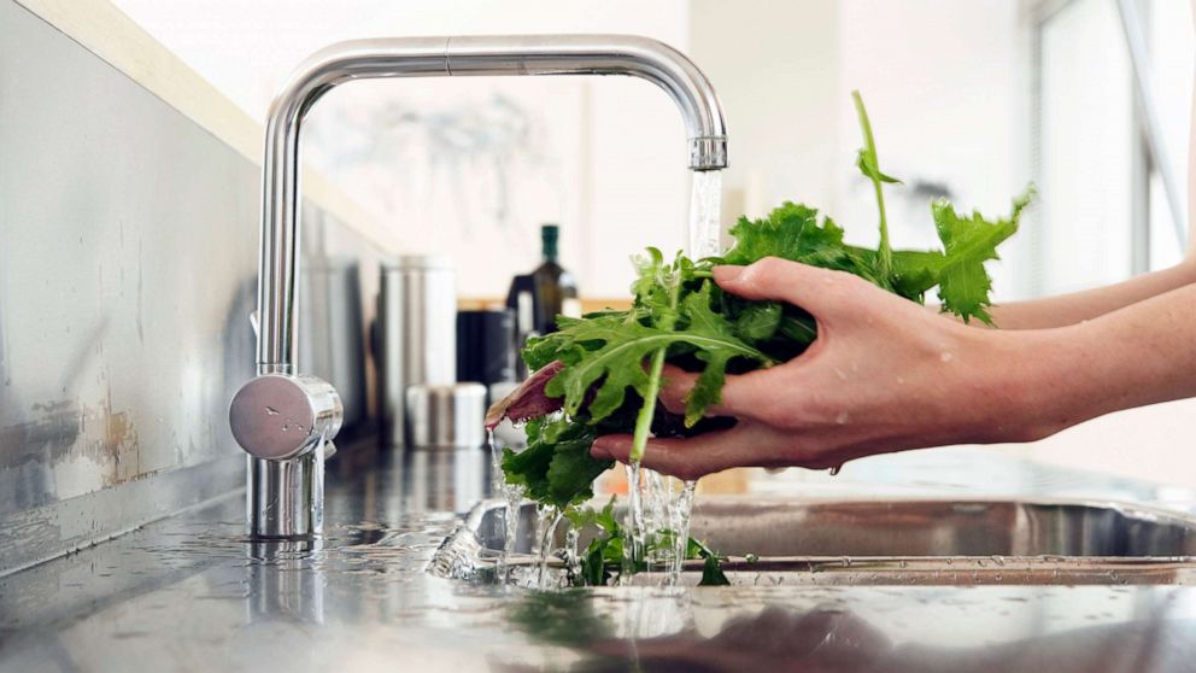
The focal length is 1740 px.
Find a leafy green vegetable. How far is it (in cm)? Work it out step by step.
Pixel: (723, 328)
Edges: (503, 462), (1031, 191)
Apparent size = √((1031 - 503)² + (462 - 191)²) = 593 px
Actual size ≈ 24.4 cm
Depth = focal length · actual size / apparent size = 1740 · 24.4 / 593 = 71.6 cm
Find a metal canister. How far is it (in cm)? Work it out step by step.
Pixel: (415, 333)
Edges: (396, 444), (427, 256)
Apparent size = √((427 - 396)² + (444 - 256)²) = 191 px
Actual size ≈ 19.7 cm
Depth = focal length · actual size / apparent size = 1740 · 19.7 / 191 = 179.5 cm
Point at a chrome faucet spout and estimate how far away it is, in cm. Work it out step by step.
Pixel: (288, 212)
Edges: (230, 419), (567, 35)
Apparent size = √((567 - 230)² + (419 - 35)²) = 511 px
Actual size ≈ 24.3 cm
Depth = focal length · actual size / apparent size = 1740 · 24.3 / 511 = 82.7 cm
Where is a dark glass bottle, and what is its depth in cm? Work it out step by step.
Pixel: (552, 286)
Edges: (550, 224), (553, 331)
Apparent size = √((553 - 550)² + (331 - 224)²) = 107 px
Actual size ≈ 12.9 cm
Depth = focal length · actual size / apparent size = 1740 · 12.9 / 107 = 209.8 cm
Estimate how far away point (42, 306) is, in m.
0.781
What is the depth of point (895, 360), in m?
0.666
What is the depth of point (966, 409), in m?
0.674
